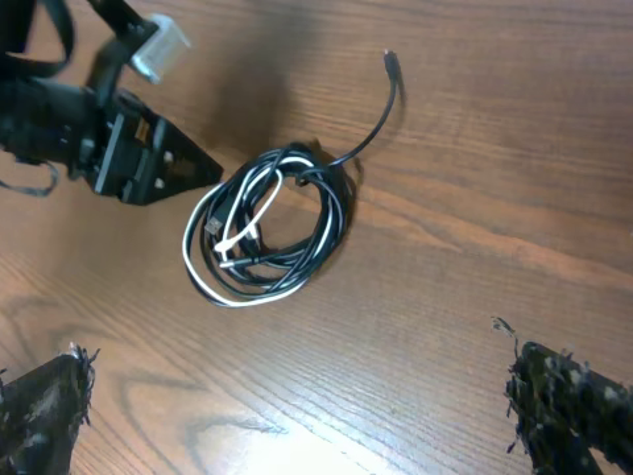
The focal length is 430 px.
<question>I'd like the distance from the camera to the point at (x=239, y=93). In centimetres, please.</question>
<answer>44.6 centimetres.</answer>
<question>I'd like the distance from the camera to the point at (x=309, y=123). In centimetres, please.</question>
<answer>40.6 centimetres.</answer>
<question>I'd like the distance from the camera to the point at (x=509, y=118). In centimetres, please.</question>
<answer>34.2 centimetres.</answer>
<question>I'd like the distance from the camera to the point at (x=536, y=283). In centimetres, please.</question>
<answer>30.8 centimetres.</answer>
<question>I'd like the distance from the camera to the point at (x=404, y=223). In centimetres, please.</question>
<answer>35.1 centimetres.</answer>
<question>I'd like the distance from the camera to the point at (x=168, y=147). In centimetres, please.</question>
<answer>30.3 centimetres.</answer>
